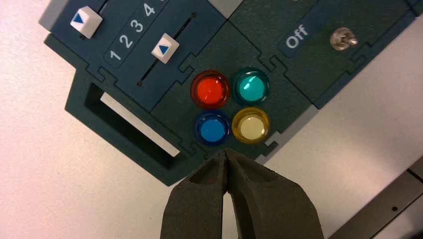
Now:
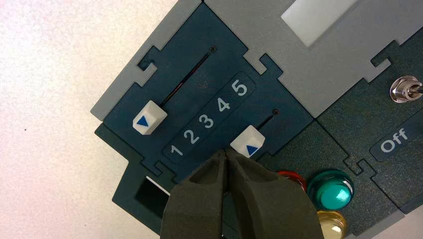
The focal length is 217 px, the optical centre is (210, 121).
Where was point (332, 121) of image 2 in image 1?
[242, 20]
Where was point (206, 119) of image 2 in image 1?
[137, 24]
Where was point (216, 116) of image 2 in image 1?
[144, 20]
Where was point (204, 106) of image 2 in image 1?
[133, 11]
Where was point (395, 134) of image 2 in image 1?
[296, 30]
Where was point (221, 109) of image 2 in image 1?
[147, 14]
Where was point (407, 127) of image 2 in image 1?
[305, 23]
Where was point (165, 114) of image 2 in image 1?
[100, 18]
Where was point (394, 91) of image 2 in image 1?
out of view
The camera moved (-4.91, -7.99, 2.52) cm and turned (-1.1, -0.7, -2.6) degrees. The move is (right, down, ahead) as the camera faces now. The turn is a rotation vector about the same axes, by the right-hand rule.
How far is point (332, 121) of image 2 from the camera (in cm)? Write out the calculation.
Same point in image 1: (242, 20)
Lens distortion: small
With the camera's turn undone = (242, 20) rotated by (1.1, 0.7, 2.6) degrees = (250, 16)
Disparity in y = 16 - 121 = -105 px
Pixels from centre = 16 - 121 = -105 px
Depth = (focal length * move down - pixels from centre * move ahead) / disparity = (217 * (-7.99) - (-105) * 2.52) / (-105) = (-1733.83 - (-264.6)) / (-105) = -1469.23 / (-105) = 14.0 cm
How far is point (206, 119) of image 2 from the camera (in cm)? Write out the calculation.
Same point in image 1: (137, 24)
Lens distortion: small
With the camera's turn undone = (137, 24) rotated by (1.1, 0.7, 2.6) degrees = (144, 16)
Disparity in y = 16 - 119 = -103 px
Pixels from centre = 16 - 121 = -105 px
Depth = (focal length * move down - pixels from centre * move ahead) / disparity = (217 * (-7.99) - (-105) * 2.52) / (-103) = (-1733.83 - (-264.6)) / (-103) = -1469.23 / (-103) = 14.3 cm
